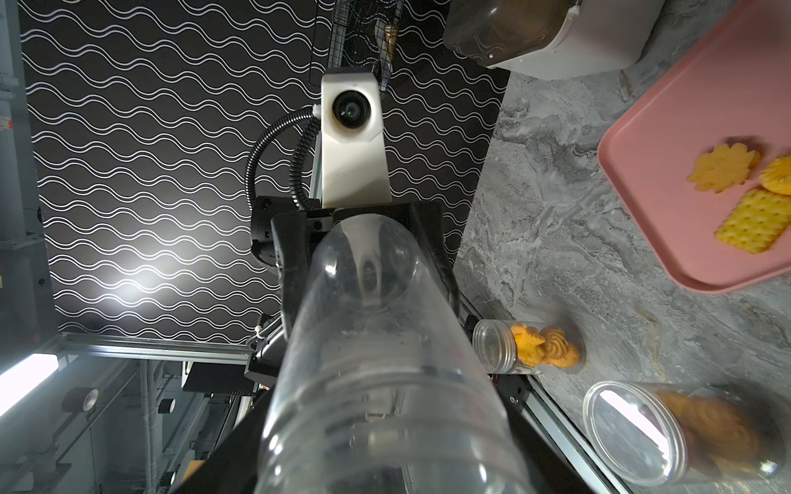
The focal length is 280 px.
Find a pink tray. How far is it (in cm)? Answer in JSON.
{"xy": [679, 124], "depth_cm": 30.0}
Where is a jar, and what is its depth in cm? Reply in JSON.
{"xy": [515, 347], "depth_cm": 37.5}
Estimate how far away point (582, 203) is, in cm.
40.3
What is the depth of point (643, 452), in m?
0.200
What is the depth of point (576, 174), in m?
0.419
